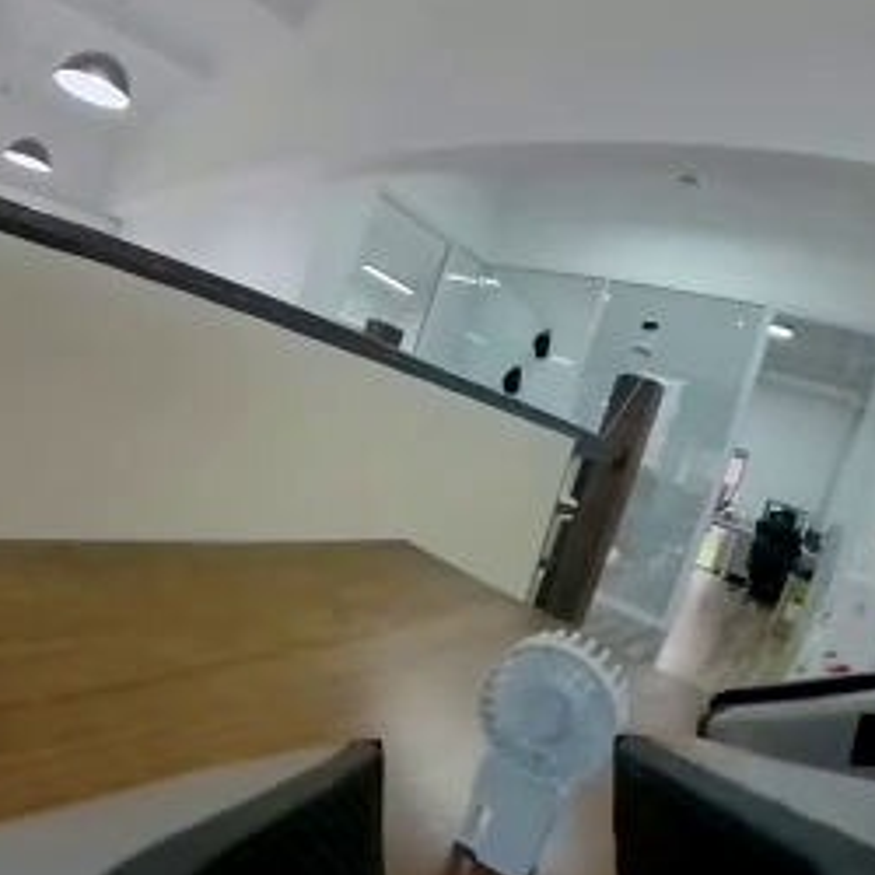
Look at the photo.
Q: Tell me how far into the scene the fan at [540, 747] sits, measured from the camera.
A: approximately 23.3 centimeters
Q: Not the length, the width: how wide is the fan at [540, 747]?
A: approximately 5.7 centimeters
